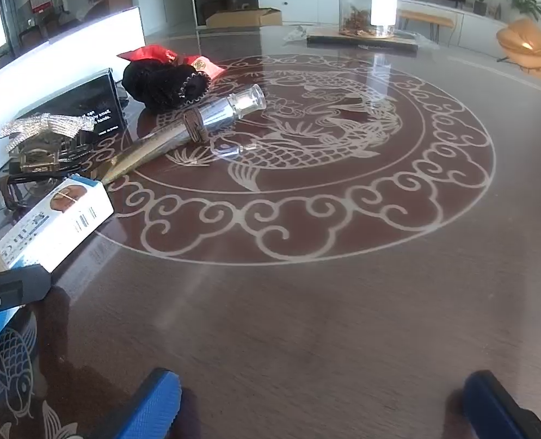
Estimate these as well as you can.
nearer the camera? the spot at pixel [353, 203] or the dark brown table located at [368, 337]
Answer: dark brown table located at [368, 337]
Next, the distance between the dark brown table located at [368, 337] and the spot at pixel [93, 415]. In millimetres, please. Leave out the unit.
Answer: 115
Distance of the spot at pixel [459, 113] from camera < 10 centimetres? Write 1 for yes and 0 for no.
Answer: 0
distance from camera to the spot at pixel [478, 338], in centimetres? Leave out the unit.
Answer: 11
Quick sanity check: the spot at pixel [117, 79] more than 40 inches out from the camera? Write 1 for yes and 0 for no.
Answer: 0
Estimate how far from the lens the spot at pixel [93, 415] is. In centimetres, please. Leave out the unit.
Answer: 10
